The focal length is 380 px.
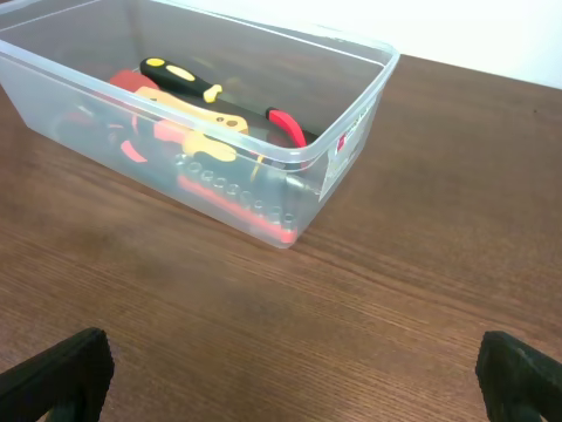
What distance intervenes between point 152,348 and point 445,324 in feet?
0.618

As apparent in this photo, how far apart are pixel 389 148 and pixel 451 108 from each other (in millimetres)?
130

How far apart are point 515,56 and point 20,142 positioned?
1.988ft

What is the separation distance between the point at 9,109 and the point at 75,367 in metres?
0.424

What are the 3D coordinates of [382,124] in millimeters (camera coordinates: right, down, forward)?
(113, -96, 419)

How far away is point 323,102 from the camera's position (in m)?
0.381

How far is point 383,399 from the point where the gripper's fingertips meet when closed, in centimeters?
15.2

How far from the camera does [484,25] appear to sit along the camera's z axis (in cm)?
49.9

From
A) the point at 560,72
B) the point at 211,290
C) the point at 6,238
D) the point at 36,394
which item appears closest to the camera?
the point at 36,394

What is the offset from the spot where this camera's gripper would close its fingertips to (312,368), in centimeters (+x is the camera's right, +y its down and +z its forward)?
(1.6, 6.0, 13.2)

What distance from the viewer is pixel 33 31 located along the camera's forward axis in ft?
1.145

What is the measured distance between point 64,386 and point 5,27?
1.212ft

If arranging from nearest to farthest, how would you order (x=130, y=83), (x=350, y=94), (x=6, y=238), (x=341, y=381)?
(x=341, y=381), (x=6, y=238), (x=350, y=94), (x=130, y=83)

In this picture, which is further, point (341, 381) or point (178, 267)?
point (178, 267)

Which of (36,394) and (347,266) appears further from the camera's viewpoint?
(347,266)

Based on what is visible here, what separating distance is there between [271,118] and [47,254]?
0.232 meters

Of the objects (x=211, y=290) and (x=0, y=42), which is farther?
(x=0, y=42)

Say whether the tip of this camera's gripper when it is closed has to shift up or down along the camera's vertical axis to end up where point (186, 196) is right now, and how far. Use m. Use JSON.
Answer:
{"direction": "up", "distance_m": 0.046}

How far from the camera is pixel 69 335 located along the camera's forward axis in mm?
235

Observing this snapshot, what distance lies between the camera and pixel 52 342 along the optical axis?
0.232m

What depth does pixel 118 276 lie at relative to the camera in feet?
0.875

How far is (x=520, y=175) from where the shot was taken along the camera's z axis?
1.207 feet

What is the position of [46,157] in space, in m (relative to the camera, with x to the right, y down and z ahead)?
(-0.213, -0.049, 0.351)

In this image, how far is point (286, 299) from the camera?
0.259m

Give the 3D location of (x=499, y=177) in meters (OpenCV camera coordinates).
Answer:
(0.214, -0.033, 0.363)

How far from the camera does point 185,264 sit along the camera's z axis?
275 millimetres

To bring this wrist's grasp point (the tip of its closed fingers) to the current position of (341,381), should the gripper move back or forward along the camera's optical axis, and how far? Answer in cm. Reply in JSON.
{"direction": "forward", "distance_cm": 12.7}
